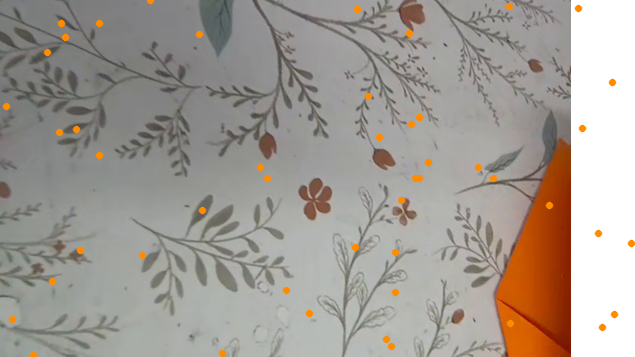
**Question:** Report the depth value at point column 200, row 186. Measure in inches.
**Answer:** approximately 8.6 in

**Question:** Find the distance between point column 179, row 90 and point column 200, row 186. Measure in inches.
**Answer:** approximately 1.5 in

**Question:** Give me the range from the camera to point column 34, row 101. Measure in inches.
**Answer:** approximately 8.2 in

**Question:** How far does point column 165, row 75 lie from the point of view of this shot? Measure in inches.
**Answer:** approximately 8.7 in

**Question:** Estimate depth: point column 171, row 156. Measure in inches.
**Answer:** approximately 8.5 in

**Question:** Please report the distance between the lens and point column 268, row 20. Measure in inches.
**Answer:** approximately 9.2 in

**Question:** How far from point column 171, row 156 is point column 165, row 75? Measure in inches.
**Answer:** approximately 1.3 in

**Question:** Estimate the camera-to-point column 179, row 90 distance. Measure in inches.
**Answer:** approximately 8.7 in

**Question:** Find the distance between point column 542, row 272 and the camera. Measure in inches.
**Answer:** approximately 9.8 in

